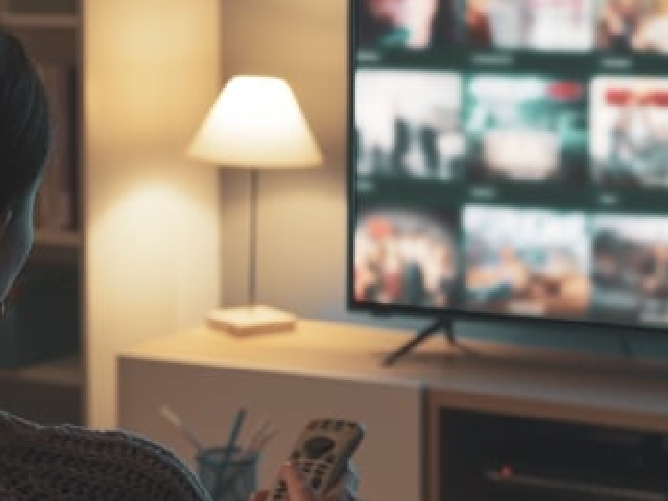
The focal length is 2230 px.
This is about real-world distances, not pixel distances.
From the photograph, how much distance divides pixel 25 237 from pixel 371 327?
3057mm

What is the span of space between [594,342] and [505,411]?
0.46m

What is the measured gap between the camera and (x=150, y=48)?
458 centimetres

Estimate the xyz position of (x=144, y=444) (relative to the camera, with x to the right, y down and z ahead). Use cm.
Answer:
(-14, 14, 162)

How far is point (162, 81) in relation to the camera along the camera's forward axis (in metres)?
4.61

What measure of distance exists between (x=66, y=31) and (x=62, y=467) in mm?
3375

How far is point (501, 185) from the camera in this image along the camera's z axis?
4238mm

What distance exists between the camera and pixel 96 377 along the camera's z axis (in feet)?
14.8

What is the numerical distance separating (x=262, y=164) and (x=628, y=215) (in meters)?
0.73

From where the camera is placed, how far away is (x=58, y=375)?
4.57 metres

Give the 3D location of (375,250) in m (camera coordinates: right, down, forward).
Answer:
(0.08, 0.00, 4.39)

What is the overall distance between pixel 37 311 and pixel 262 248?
52cm

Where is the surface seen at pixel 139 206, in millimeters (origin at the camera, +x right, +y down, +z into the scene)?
(-401, -91, 4583)

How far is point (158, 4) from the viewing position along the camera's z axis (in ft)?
15.1

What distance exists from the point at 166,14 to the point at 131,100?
0.71 feet

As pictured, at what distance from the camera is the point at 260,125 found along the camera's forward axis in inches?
172

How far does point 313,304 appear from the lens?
478 centimetres

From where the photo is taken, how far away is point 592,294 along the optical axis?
4.18 metres
